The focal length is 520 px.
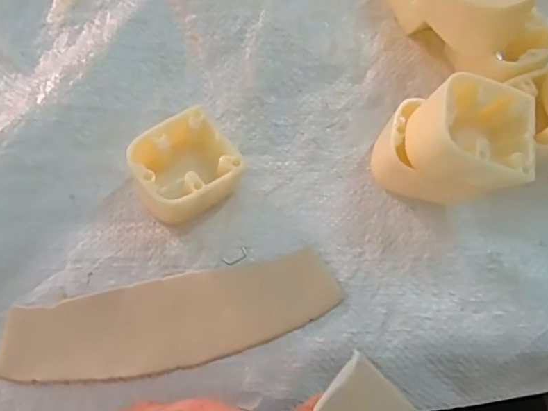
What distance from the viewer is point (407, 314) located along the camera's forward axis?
294 mm

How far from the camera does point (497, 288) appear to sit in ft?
0.990

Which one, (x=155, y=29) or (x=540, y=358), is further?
(x=155, y=29)

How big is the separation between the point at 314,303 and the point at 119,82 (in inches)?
7.21

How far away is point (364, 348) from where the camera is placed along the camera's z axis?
0.287 m

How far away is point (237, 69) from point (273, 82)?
0.083 feet

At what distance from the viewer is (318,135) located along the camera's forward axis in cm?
33.0

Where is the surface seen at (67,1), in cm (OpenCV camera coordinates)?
(-14.3, -14.2, 35.6)

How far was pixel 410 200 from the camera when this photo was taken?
32.1cm

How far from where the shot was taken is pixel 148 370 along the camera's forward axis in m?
0.276

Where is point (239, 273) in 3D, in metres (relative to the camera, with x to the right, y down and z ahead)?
(-0.019, 0.039, 0.295)

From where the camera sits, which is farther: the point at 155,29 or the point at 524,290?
the point at 155,29

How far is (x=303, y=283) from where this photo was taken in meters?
0.296

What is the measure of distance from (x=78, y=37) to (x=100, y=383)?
0.220 m

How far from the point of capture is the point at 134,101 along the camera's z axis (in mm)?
326

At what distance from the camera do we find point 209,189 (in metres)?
0.288

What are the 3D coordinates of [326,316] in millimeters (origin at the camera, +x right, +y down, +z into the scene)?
(29, 62, 291)

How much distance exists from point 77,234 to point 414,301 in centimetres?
19.8

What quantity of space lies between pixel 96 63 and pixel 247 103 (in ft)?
0.324

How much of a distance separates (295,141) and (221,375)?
147mm

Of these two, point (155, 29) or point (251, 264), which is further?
point (155, 29)
